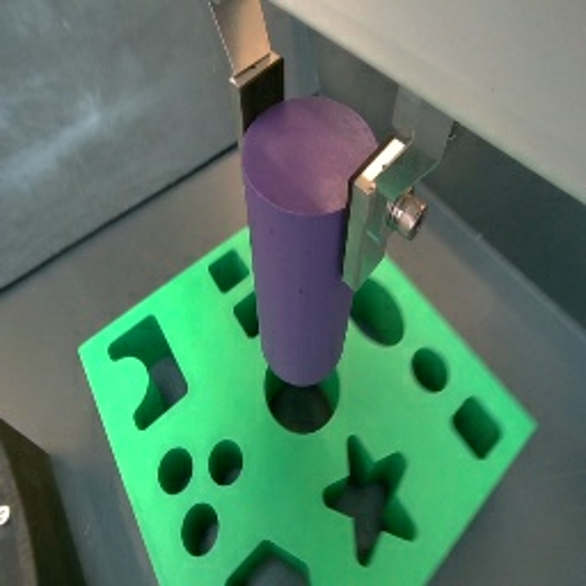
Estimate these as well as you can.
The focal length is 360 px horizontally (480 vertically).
Along the camera's viewing axis, the surface at (46, 117) is 357 millimetres out.
For the surface at (523, 566) versus the surface at (19, 152), closer to the camera is the surface at (523, 566).
The surface at (262, 246) lies at roughly 137 millimetres from the camera.
The z-distance from the camera to the surface at (561, 555) is 246 millimetres.
Between the surface at (46, 117) and the surface at (19, 152), the distance is 37 millimetres.
